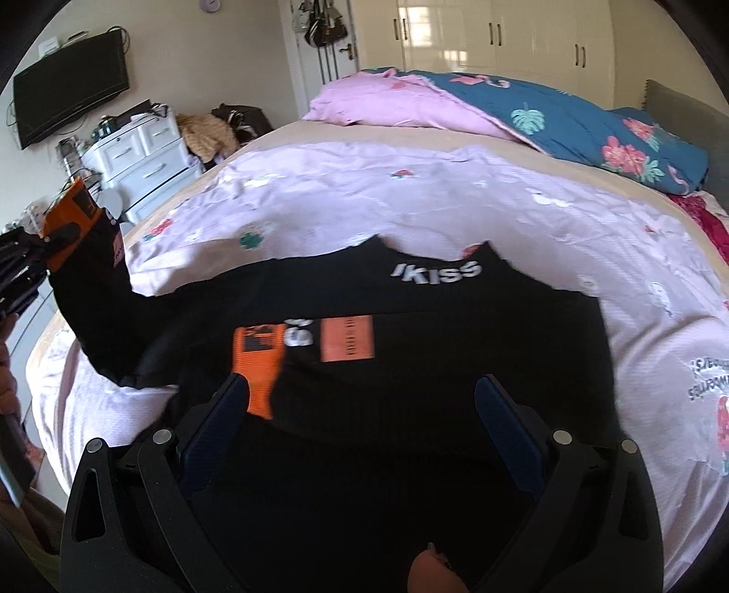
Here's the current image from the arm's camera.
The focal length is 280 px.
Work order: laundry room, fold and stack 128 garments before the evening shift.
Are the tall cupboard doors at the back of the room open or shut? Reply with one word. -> Shut
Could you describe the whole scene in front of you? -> A black top with orange patches and white lettering is spread on a bed with a pale patterned sheet, and one of its sleeves is being held up on the left. Behind it are pink and teal floral bedding and pale cupboards. A wall-mounted screen hangs above a white chest of drawers on the left.
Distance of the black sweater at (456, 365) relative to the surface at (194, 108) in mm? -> 2384 millimeters
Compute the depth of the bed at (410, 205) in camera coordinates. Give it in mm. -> 405 millimeters
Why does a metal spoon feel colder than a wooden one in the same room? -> Metal conducts heat away from your hand faster than wood does, so it feels colder even at the same temperature.
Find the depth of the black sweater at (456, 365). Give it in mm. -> 206 millimeters
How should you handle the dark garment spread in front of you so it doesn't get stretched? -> Grip the fabric gently, lift it with support from both sides, and avoid pulling hard on one sleeve.
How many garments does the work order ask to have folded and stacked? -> The work order asks for 128 garments.
